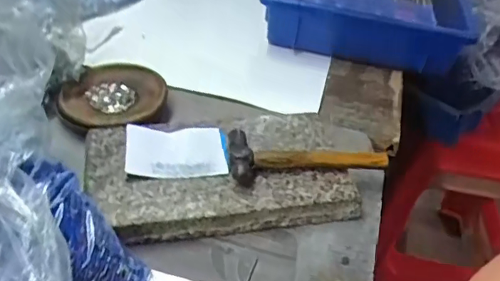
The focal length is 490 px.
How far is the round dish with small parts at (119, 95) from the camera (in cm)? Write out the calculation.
Edge pixels: (57, 100), (167, 89)
Physical size ≈ 12.3 cm
Apparent size = √((167 - 57)² + (100 - 89)²) = 111 px
Depth = focal length × physical size / apparent size = 490 × 12.3 / 111 = 54.3 cm
